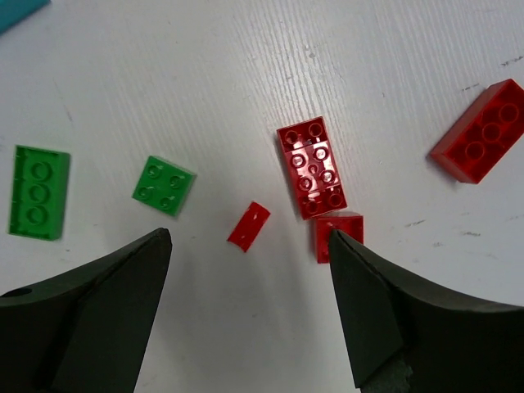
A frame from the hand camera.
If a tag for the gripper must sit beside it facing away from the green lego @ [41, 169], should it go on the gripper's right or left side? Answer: Right
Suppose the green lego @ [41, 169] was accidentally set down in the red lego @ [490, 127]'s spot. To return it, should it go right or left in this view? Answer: Left
